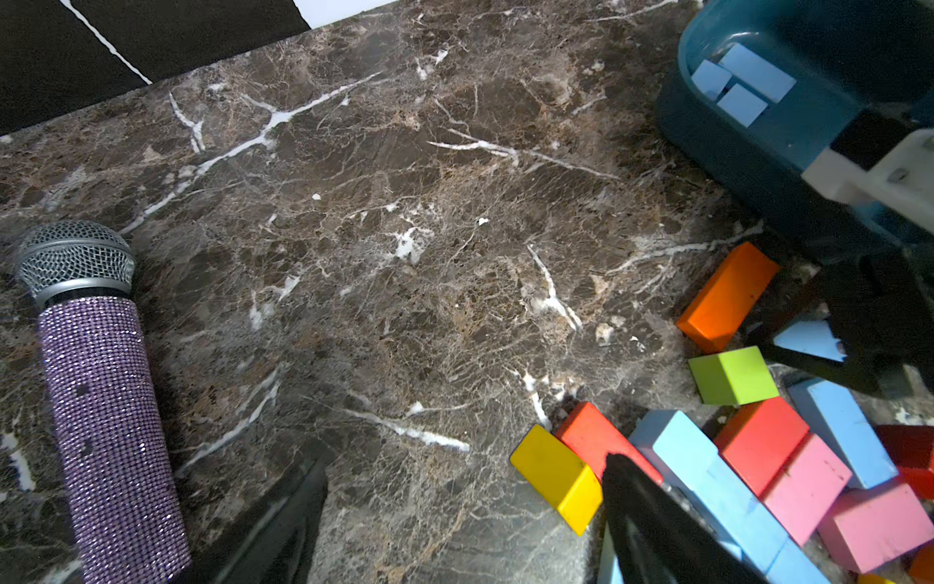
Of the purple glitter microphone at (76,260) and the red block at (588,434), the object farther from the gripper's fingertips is the purple glitter microphone.
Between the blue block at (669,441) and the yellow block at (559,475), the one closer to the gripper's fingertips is the yellow block.
